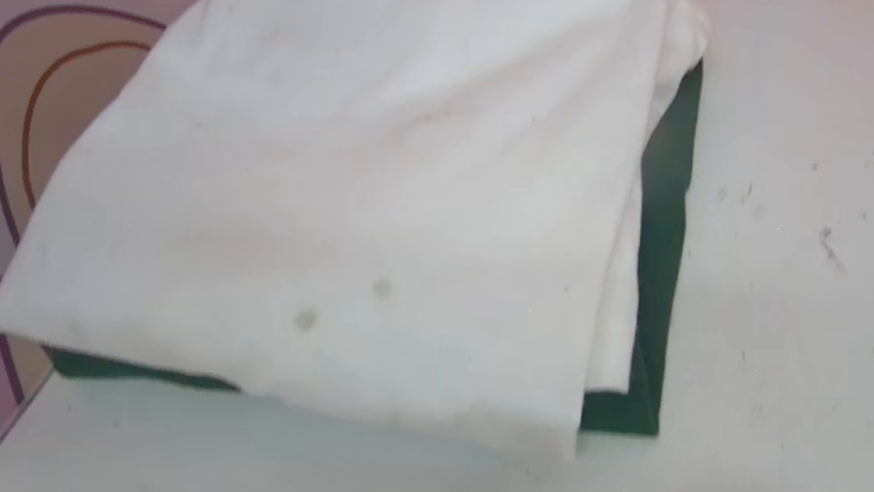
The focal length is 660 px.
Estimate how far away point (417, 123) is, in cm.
24.3
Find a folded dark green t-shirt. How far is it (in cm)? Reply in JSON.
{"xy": [667, 235], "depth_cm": 27.1}
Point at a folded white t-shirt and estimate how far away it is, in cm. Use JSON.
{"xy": [354, 183], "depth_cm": 22.7}
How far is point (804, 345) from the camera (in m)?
0.238
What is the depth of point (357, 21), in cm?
26.9
